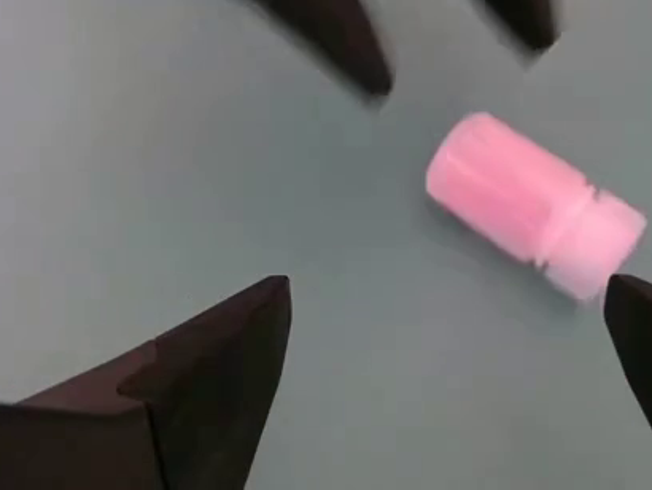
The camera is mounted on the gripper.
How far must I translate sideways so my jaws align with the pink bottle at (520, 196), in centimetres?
Around 2.6 cm right.
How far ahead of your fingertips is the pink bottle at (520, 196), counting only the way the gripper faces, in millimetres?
The pink bottle at (520, 196) is 51 mm ahead.
